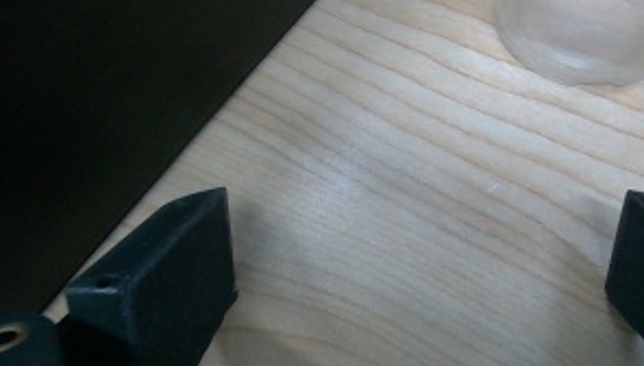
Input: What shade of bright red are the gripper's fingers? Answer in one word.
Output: Black
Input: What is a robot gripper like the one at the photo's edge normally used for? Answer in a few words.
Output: Grasping and holding objects
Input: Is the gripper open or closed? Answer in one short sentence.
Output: The gripper is open.
Input: Order the spot @ (592, 9) and point (484, 3) by distance to the camera: which is closest?
Output: the spot @ (592, 9)
Input: What's the spatial distance between the spot @ (592, 9) and point (329, 105)?
Output: about 0.067m
